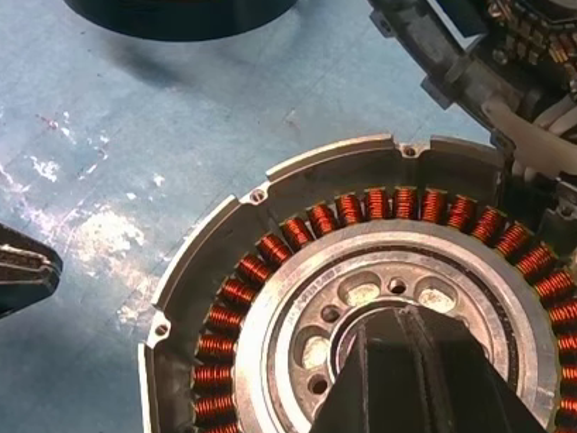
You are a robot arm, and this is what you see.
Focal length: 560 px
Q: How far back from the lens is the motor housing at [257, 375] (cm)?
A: Its depth is about 11 cm.
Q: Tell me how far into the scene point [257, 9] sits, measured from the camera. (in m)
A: 0.18 m.
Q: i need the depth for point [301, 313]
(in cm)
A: 11 cm from the camera.
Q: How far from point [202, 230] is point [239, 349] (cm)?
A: Somewhere around 3 cm.
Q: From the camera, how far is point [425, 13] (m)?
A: Maybe 0.10 m.
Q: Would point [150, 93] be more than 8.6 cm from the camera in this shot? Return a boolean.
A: true
